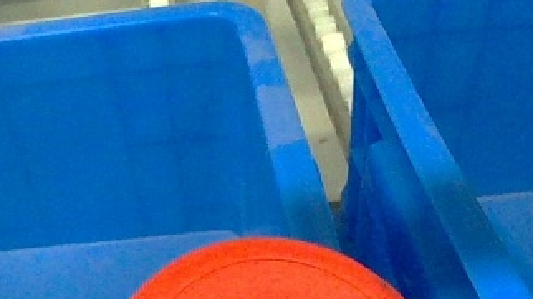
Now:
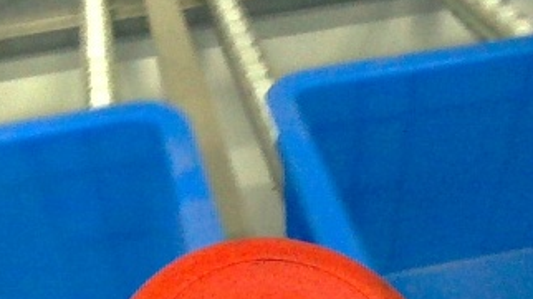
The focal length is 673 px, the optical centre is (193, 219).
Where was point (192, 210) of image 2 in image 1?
[270, 96]
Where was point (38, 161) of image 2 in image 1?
[114, 55]
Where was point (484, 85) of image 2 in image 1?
out of view
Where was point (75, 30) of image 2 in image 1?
out of view
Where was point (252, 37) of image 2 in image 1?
out of view
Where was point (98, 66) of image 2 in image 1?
out of view
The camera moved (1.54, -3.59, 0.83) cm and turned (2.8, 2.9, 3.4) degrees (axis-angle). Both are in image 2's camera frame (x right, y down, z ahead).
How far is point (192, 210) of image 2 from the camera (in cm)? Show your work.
Match in image 1: (270, 96)
Lens distortion: small
With the camera's turn undone = (270, 96) rotated by (-2.8, -2.9, -3.4) degrees = (229, 127)
Disparity in y = 127 - 210 = -83 px
Pixels from centre = 127 - 219 = -92 px
Depth = (focal length * move down - pixels from centre * move ahead) / disparity = (673 * (-3.59) - (-92) * 0.83) / (-83) = (-2416.07 - (-76.36)) / (-83) = -2339.71 / (-83) = 28.2 cm
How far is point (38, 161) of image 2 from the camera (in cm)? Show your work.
Match in image 1: (114, 55)
Lens distortion: small
With the camera's turn undone = (114, 55) rotated by (-2.8, -2.9, -3.4) degrees = (72, 94)
Disparity in y = 94 - 161 = -67 px
Pixels from centre = 94 - 219 = -125 px
Depth = (focal length * move down - pixels from centre * move ahead) / disparity = (673 * (-3.59) - (-125) * 0.83) / (-67) = (-2416.07 - (-103.75)) / (-67) = -2312.32 / (-67) = 34.5 cm
